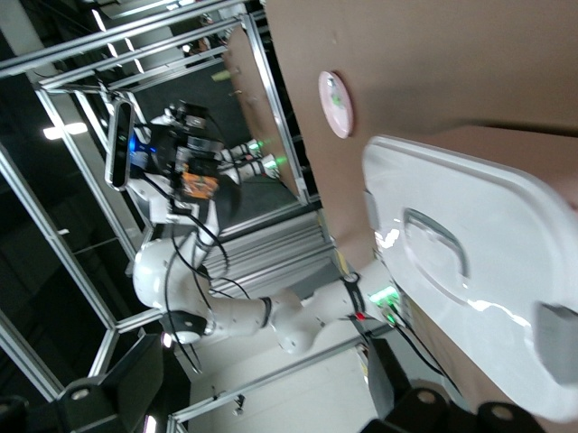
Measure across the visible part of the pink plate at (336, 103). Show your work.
Real size ≈ 18.1 cm
Edge pixels: (325, 71), (347, 136)
Size in the image = √((347 − 325)² + (136 − 71)²) = 69 px
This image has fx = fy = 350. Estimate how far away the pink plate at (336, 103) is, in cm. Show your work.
Distance = focal length × real size ÷ size in the image = 350 × 18.1 ÷ 69 = 91.8 cm
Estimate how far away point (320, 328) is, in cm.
96.8
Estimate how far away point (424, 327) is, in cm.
95.2
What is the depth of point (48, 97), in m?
1.969
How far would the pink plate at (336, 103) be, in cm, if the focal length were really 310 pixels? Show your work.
Distance = focal length × real size ÷ size in the image = 310 × 18.1 ÷ 69 = 81.3 cm
